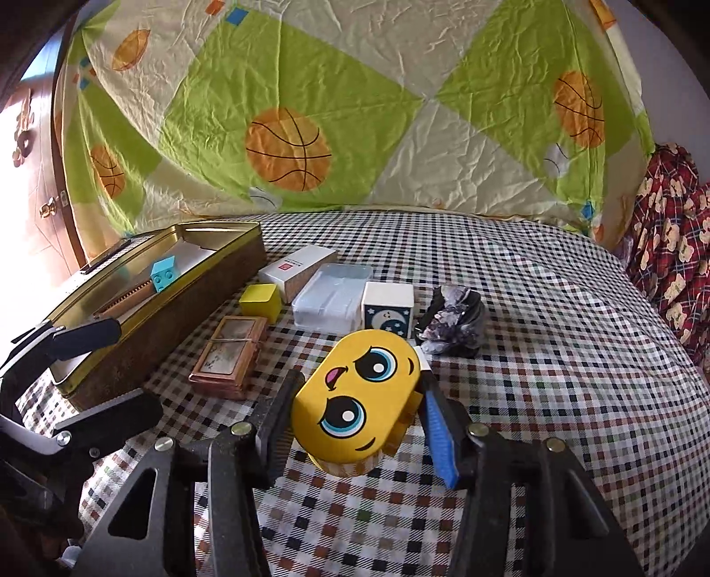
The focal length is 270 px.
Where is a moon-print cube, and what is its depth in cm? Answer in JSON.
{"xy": [388, 303], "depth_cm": 19.8}
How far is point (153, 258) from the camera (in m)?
0.34
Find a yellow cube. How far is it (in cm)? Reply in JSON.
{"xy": [260, 299], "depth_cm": 21.9}
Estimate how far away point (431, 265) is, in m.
0.31
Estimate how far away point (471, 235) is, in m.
0.37
